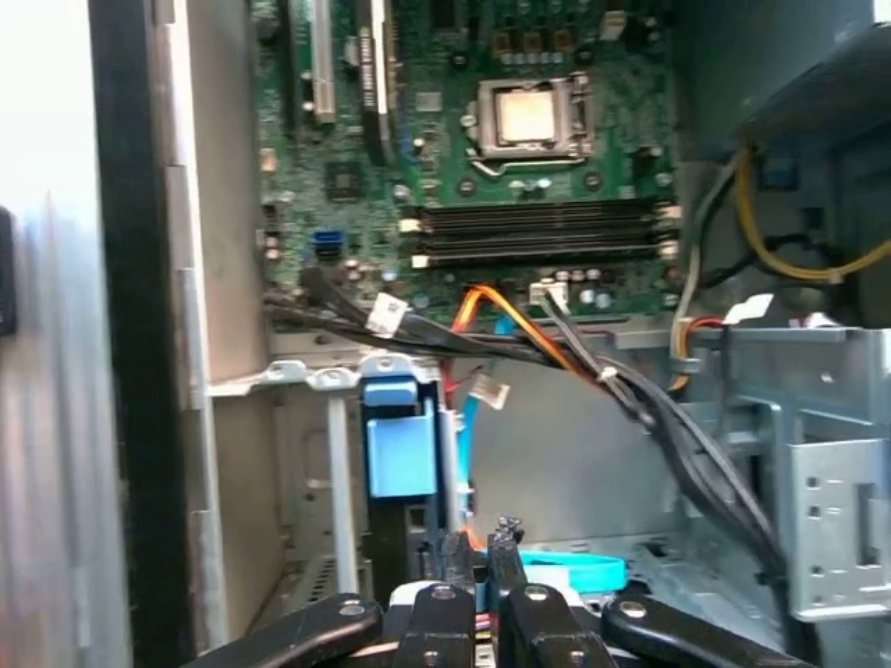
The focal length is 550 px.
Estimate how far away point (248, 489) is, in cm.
27.7
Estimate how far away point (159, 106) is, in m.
0.164
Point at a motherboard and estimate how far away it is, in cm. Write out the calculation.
Location: (455, 145)
Edges: (261, 161), (673, 161)
Size in the image = 673 - 261 = 412 px
Physical size ≈ 24.3 cm
Depth = focal length × physical size / size in the image = 550 × 24.3 / 412 = 32.4 cm
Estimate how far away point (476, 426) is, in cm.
34.5
